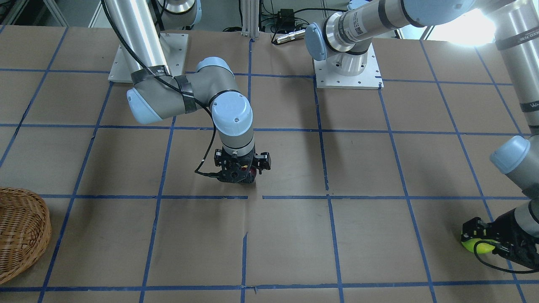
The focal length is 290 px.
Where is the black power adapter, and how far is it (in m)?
(284, 19), 2.286 m
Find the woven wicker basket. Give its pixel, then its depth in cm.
(25, 224), 76.8 cm
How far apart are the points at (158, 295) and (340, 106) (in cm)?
80.1
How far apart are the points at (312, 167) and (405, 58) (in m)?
0.652
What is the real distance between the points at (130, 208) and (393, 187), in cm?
77.1
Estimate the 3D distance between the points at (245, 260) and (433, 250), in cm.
51.2
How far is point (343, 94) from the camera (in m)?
1.070
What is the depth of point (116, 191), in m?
0.840
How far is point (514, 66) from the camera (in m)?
0.624
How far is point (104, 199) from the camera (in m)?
0.832
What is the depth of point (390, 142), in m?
0.975
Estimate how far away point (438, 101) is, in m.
1.076
